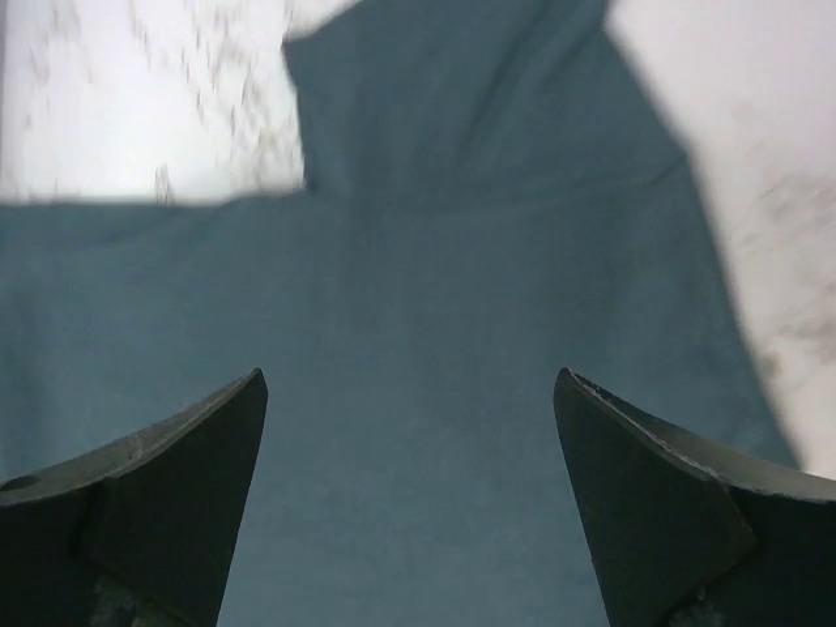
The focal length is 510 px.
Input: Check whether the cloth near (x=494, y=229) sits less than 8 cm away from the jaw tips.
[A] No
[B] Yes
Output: [A] No
